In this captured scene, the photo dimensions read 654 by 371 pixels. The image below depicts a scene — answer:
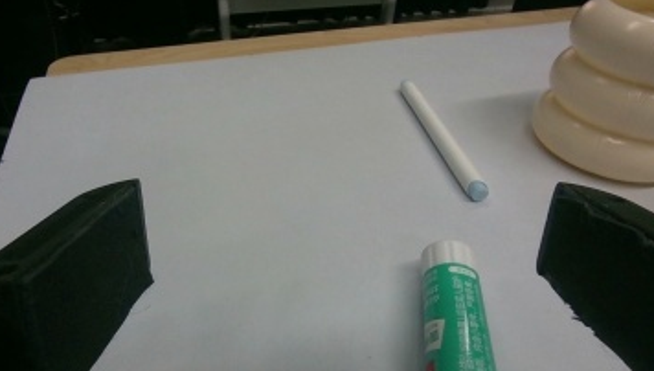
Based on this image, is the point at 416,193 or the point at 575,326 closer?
the point at 575,326

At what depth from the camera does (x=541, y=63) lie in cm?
42.5

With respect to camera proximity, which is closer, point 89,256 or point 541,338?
point 89,256

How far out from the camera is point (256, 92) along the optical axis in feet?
1.103

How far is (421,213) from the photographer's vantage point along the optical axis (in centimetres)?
23.7

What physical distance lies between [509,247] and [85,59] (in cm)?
44.3

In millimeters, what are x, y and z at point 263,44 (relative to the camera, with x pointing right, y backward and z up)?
(-76, -470, 168)

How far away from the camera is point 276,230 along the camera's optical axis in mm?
218

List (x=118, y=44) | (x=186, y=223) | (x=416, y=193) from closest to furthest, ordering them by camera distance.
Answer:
(x=186, y=223), (x=416, y=193), (x=118, y=44)

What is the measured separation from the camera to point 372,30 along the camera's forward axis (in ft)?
1.736

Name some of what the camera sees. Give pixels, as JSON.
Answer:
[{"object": "cream ring holder", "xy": [629, 98]}]

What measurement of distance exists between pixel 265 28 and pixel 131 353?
6.831 ft

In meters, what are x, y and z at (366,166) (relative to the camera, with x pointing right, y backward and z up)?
(0.026, -0.269, 0.013)

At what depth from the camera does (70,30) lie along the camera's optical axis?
1.425 m

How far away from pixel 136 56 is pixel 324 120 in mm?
253

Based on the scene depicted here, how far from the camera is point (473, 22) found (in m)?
0.577

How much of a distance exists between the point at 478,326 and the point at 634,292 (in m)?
0.093

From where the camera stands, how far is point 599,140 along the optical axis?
10.21 inches
